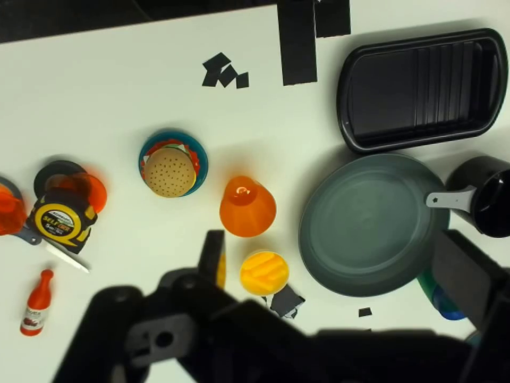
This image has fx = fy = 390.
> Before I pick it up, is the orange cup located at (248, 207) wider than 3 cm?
Yep
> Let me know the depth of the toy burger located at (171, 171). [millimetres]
Approximately 515 mm
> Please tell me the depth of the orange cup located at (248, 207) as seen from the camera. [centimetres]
Approximately 57.5 cm
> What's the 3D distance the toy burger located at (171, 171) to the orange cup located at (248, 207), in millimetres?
Approximately 128 mm
